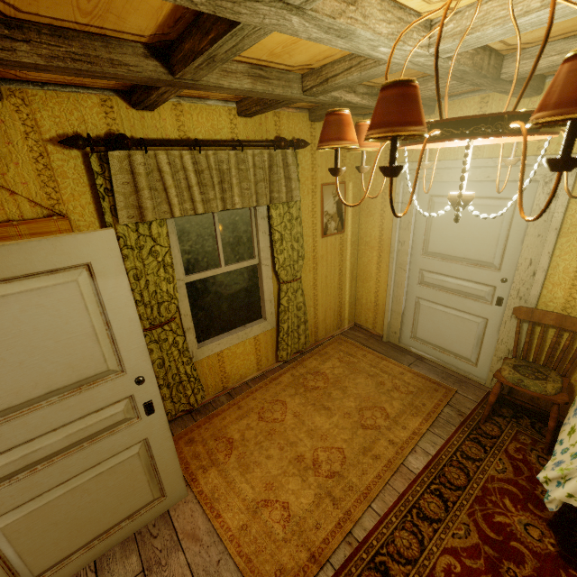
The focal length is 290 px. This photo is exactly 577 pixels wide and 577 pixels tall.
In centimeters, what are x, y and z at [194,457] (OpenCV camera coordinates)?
(-85, 152, 259)

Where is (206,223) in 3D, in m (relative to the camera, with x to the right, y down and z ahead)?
(-0.78, -0.62, 2.75)

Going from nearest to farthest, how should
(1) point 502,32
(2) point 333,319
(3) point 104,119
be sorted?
(1) point 502,32, (3) point 104,119, (2) point 333,319

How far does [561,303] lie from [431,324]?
128cm

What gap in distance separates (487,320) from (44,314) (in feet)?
12.2

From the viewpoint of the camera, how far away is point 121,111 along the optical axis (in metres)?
2.04

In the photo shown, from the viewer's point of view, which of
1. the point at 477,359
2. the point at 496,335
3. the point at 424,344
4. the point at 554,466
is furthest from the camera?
the point at 424,344

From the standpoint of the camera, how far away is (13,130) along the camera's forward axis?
175cm

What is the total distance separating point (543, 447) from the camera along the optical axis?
8.25ft

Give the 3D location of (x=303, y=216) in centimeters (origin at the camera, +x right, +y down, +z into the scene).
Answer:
(17, -83, 334)

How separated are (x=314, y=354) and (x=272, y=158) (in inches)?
98.1

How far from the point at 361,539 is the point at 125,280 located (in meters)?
2.27

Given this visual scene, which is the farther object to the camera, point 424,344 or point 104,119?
point 424,344

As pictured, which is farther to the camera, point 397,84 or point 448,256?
point 448,256

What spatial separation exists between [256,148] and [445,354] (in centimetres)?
322

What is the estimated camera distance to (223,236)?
289cm

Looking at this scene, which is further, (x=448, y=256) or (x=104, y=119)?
(x=448, y=256)

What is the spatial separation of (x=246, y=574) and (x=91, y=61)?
2.90 meters

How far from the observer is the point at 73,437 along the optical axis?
1623 mm

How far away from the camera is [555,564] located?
1.79 metres

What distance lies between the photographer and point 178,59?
134cm

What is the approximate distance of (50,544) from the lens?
1.70 metres

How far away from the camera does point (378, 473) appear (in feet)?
7.77
